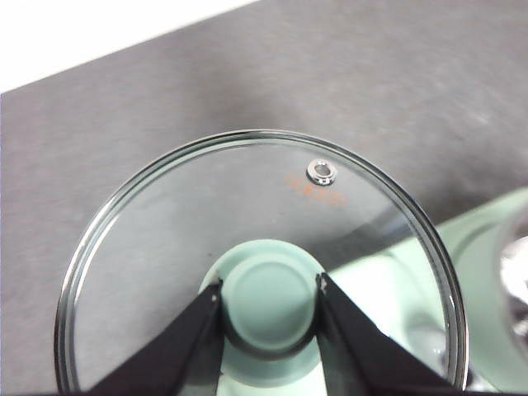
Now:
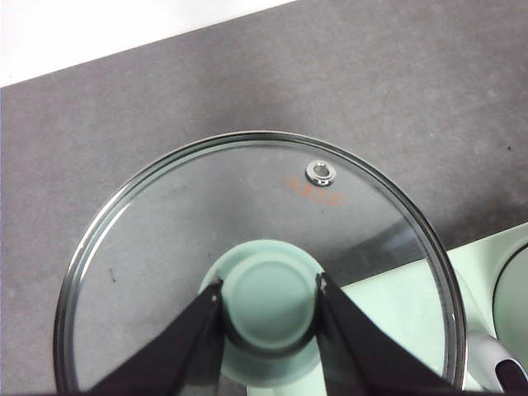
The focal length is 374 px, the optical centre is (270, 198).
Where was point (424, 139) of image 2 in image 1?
[376, 135]
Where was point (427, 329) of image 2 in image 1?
hidden
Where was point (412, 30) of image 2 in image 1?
[358, 28]
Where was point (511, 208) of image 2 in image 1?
[465, 197]
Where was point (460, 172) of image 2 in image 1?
[413, 165]
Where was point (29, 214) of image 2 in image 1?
out of view
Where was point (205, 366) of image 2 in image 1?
on the gripper
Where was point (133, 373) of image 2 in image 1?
on the gripper
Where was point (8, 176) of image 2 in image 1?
out of view
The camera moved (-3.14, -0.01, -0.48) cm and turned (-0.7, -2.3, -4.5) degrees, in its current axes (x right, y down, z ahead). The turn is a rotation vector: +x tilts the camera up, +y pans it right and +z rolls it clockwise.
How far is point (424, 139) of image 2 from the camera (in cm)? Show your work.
Match in image 1: (376, 135)
Lens distortion: small
Without the rotation = (376, 135) rotated by (0.7, 2.3, 4.5) degrees = (398, 139)
Shift in x = 398 - 424 = -26 px
Pixels from centre = 398 - 270 = 128 px
Depth = (focal length · move right - pixels from centre · move ahead) / shift = (374 · (-3.14) - 128 · (-0.48)) / (-26) = (-1174.36 - (-61.44)) / (-26) = -1112.92 / (-26) = 42.8 cm
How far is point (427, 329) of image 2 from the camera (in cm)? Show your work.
Match in image 1: hidden, so can't triangulate
Depth by eye ≈ 14.8 cm
